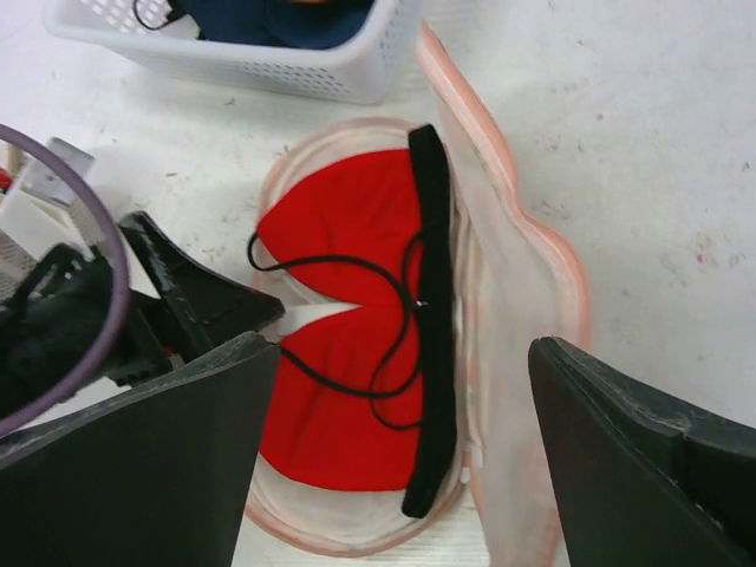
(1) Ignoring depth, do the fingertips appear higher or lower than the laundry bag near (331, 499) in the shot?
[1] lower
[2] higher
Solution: [2]
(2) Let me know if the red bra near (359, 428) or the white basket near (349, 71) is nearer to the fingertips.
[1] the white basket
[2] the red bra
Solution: [2]
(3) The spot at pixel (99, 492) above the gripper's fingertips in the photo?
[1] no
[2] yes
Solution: [1]
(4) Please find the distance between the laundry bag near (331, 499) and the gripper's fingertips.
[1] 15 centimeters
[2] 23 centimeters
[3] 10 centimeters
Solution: [2]
